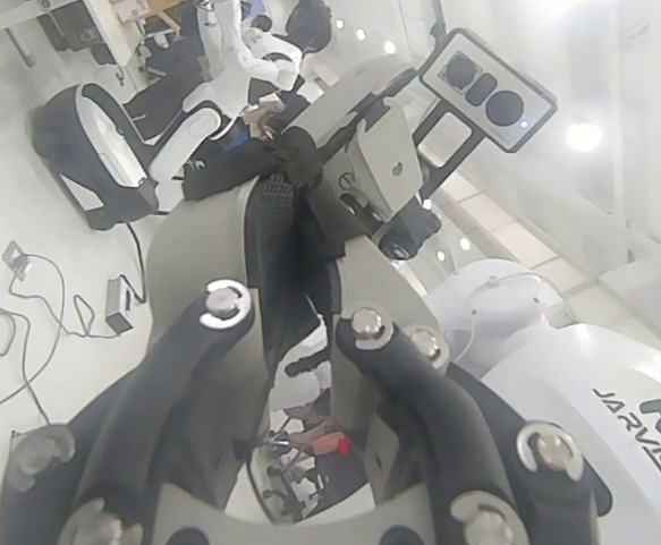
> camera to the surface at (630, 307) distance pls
16 ft
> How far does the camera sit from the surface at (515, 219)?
20 ft
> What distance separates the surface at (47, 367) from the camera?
6 ft
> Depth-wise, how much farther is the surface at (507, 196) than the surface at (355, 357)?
19 ft
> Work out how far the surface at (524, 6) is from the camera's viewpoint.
15 ft
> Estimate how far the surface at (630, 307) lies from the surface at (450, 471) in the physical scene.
18 ft
